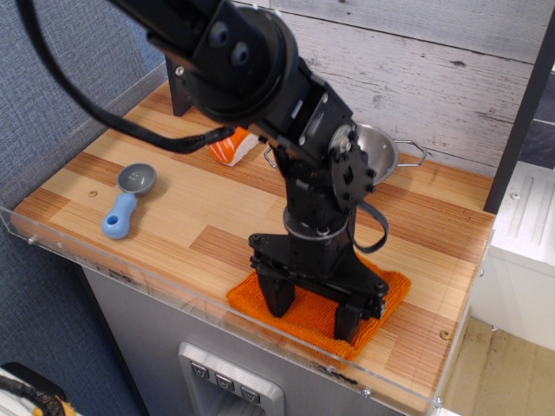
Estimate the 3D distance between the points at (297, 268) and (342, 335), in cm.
6.4
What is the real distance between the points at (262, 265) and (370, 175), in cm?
11.2
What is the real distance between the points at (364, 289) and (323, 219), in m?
0.063
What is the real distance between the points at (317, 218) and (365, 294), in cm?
7.5
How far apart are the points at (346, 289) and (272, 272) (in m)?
0.053
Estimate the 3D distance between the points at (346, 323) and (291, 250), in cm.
6.5
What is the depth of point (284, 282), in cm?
39.4
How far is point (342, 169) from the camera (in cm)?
27.7
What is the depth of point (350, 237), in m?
0.362
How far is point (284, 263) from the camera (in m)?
0.358
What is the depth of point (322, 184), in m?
0.294
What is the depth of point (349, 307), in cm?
34.7
